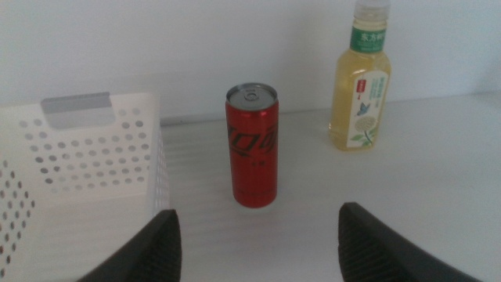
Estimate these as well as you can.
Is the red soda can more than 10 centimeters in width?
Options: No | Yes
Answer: No
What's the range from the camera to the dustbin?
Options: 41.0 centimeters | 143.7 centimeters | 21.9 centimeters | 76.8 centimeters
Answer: 41.0 centimeters
